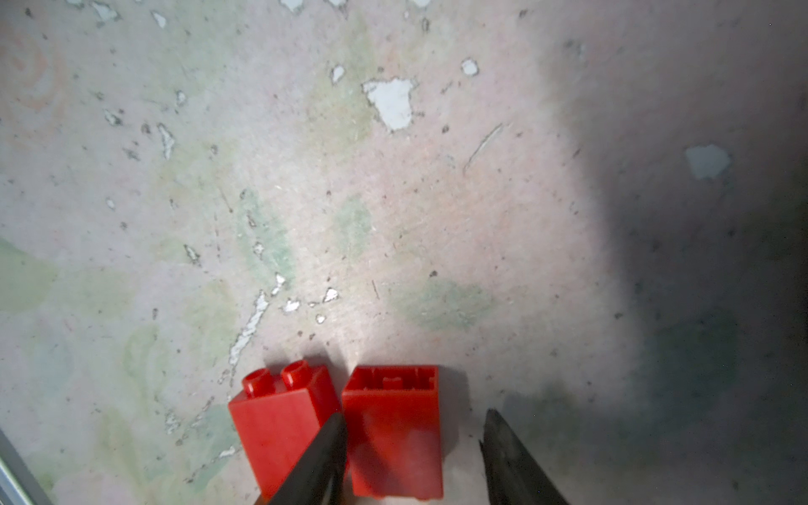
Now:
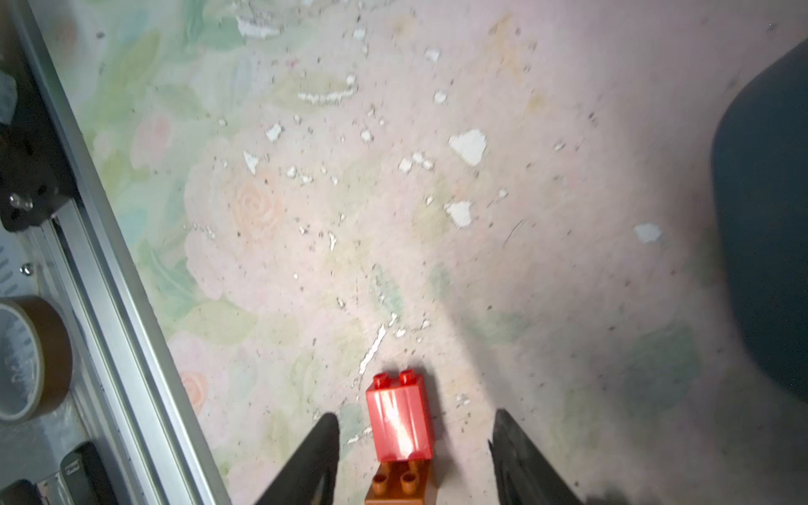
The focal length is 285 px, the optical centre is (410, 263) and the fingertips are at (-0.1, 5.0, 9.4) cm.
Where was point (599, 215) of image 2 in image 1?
[632, 123]
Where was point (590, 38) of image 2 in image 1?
out of view
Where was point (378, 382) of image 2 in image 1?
[250, 387]
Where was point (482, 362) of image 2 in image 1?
[417, 356]
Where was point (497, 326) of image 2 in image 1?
[443, 304]
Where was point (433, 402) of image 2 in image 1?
[343, 407]
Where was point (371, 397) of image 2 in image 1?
[241, 407]
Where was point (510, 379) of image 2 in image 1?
[457, 382]
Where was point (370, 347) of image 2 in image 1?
[244, 326]
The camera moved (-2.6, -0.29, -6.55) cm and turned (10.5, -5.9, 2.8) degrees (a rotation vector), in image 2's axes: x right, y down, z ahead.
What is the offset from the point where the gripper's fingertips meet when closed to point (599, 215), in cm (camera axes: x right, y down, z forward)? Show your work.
Same point in image 1: (632, 123)
Lens distortion: small
Corrected for the turn = (632, 123) rotated by (-10.5, 5.9, -2.8) degrees = (657, 163)
Disparity in x = 657 - 599 = 58 px
Pixels from centre = 657 - 410 = 247 px
Depth = (focal length * move right - pixels from centre * move ahead) / disparity = (285 * (-2.6) - 247 * (-6.55)) / 58 = (-741 - (-1617.85)) / 58 = 876.85 / 58 = 15.1 cm
Right of the camera: about 10.0 cm
Down from the camera: about -2.4 cm
From the fingertips = (right, down, depth) - fingertips = (10.0, -2.4, 15.1) - (-0.1, 5.0, 9.4) = (10.1, -7.4, 5.7) cm
Would closing now pinch that exact spot? no
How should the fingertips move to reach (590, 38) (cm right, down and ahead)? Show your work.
Same point in image 1: out of view, so can't triangulate
Estimated depth: about 14.6 cm
Right of the camera: about 9.2 cm
Down from the camera: about -10.9 cm
From the fingertips = (right, down, depth) - fingertips = (9.2, -10.9, 14.6) - (-0.1, 5.0, 9.4) = (9.3, -15.9, 5.2) cm
Would closing now pinch that exact spot? no
